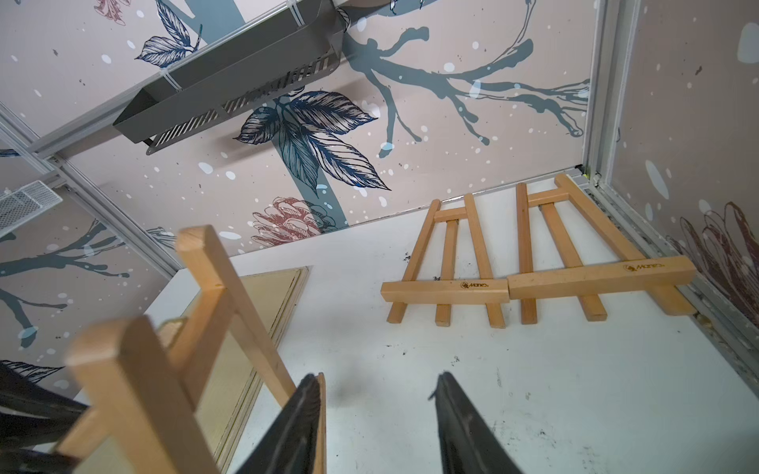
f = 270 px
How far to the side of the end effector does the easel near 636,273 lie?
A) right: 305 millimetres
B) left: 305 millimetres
A)
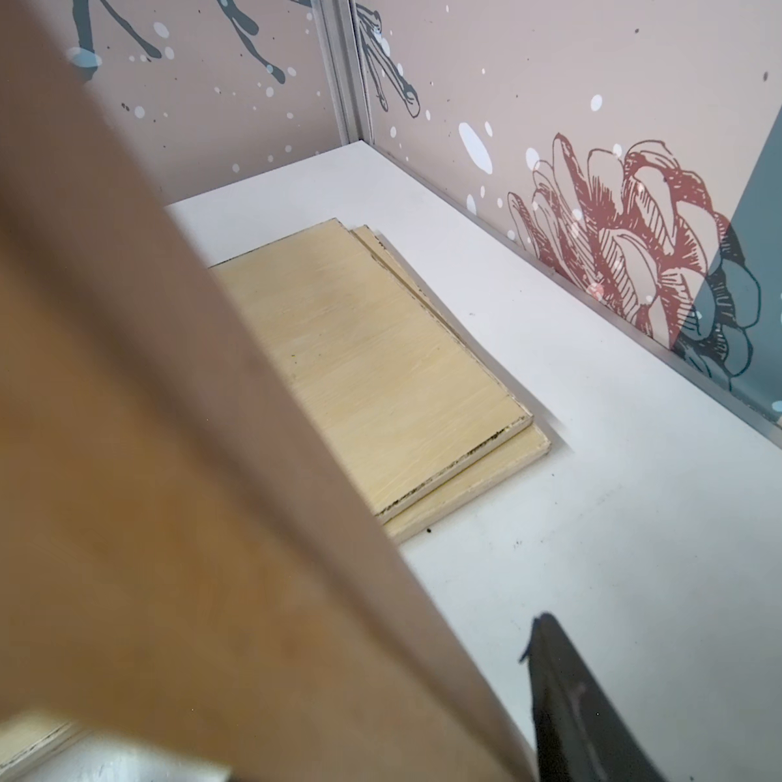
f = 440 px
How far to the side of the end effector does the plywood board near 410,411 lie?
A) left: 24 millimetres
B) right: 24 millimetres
A)
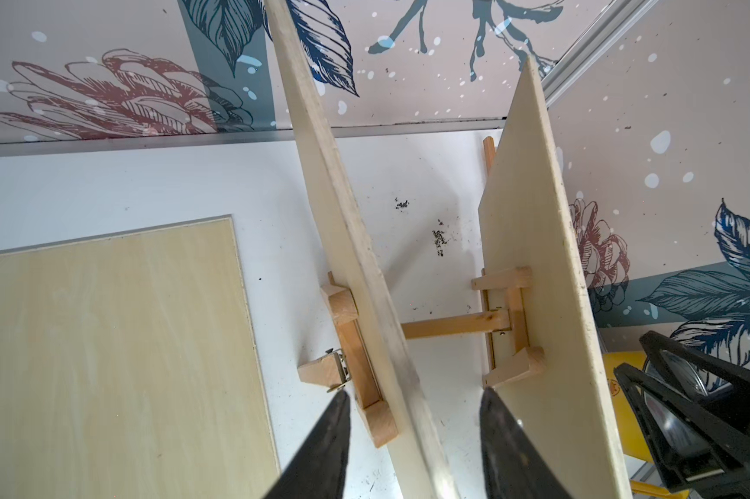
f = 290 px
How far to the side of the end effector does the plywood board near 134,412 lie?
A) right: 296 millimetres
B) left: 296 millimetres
B)
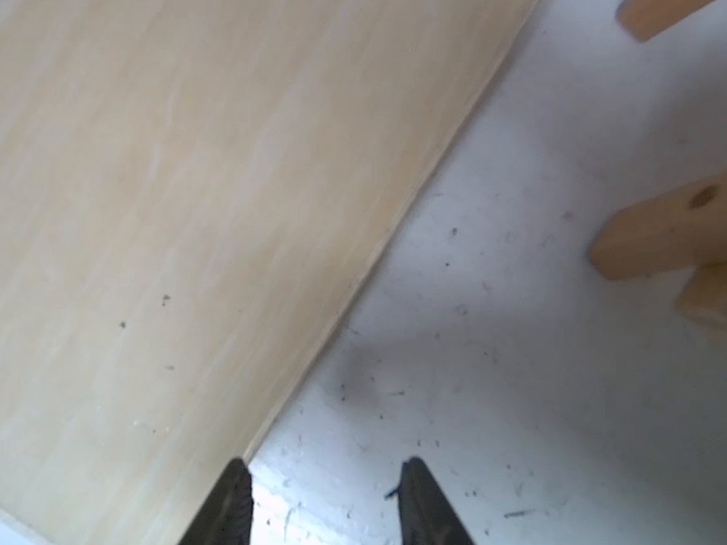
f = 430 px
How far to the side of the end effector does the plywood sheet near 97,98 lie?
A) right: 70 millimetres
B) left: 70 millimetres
B)
